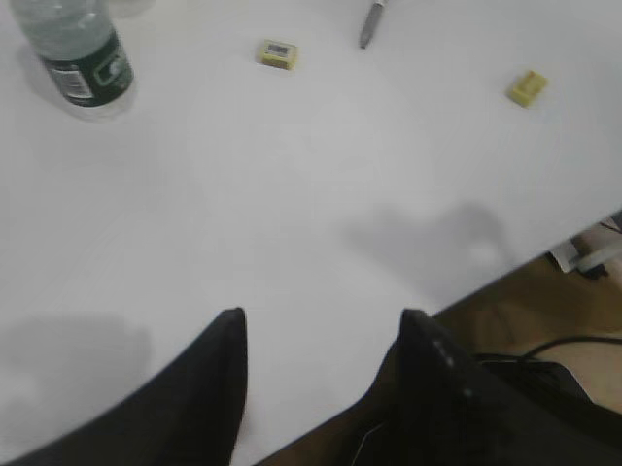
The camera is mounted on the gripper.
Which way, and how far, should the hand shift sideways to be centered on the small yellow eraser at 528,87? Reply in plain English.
Measured left/right from the fingertips, the small yellow eraser at 528,87 sits 7.4 in right.

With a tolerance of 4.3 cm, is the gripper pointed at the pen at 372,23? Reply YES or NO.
NO

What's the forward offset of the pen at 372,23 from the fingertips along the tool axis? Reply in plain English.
In the gripper's forward direction, the gap from the tips to the pen at 372,23 measures 15.8 in.

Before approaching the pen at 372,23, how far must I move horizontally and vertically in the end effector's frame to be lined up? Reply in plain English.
Aligning the claw with the pen at 372,23 in the tool frame takes 2.1 in right and 3.2 in up.

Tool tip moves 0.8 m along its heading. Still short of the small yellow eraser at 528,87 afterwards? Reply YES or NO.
NO

